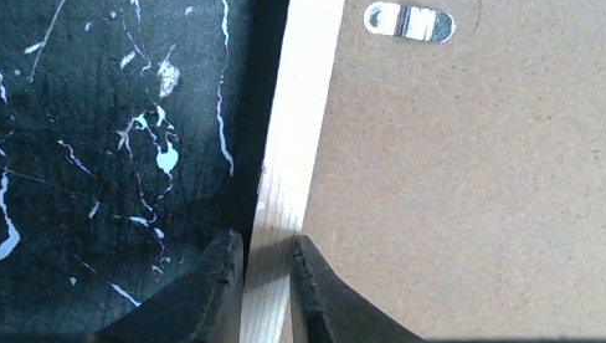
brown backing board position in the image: 564,187
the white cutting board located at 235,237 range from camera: not in frame
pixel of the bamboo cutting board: not in this picture
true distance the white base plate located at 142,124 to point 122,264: not in frame
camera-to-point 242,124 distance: 5.9 in
